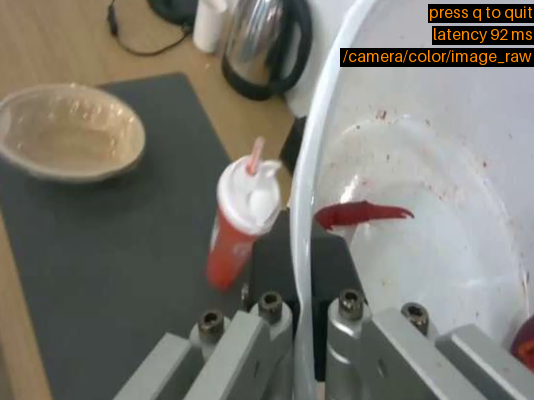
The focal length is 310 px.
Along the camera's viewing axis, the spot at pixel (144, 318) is 0.480 meters out.
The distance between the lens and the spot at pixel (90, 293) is 0.467 meters.
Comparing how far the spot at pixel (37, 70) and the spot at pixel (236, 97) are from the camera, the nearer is the spot at pixel (37, 70).
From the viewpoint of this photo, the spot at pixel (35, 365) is 0.405 meters away.
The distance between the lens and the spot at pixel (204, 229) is 0.591 meters.
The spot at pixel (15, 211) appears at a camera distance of 0.477 meters.
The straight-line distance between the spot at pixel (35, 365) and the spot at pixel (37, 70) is 0.433 meters.
